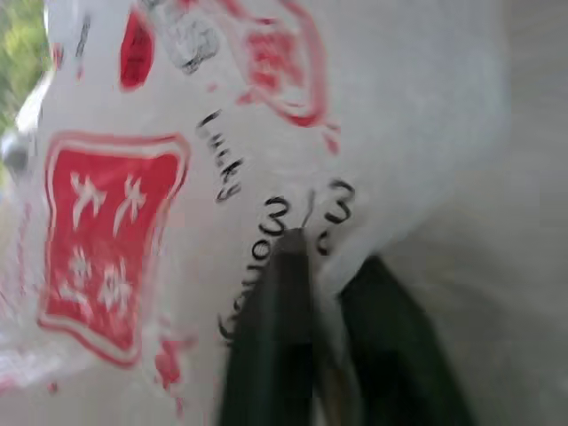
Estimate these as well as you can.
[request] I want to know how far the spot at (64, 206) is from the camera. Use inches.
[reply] Measured from the camera, the spot at (64, 206) is 7.4 in away.
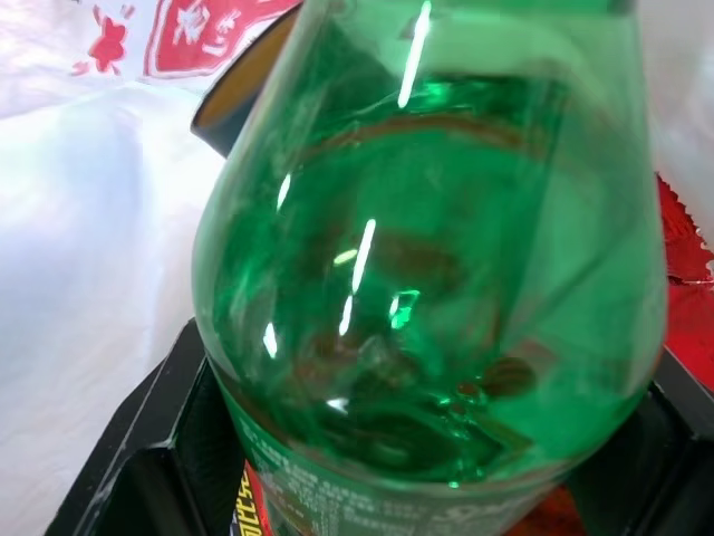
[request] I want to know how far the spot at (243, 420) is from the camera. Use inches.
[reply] Measured from the camera, the spot at (243, 420) is 2.6 in away.
